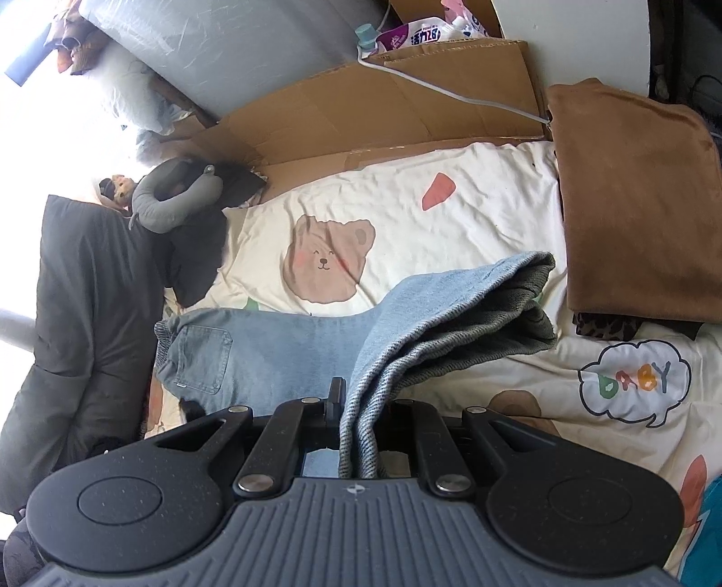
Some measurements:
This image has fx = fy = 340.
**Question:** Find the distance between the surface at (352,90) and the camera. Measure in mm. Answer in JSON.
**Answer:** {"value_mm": 566}

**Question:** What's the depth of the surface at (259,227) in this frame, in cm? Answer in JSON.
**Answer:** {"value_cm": 81.6}

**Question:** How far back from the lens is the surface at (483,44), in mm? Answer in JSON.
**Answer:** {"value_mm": 368}

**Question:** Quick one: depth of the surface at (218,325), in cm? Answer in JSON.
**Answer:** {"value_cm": 73.3}

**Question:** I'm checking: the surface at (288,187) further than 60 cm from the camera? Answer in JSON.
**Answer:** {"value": true}

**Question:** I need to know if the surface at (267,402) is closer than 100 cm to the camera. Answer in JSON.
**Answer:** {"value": true}

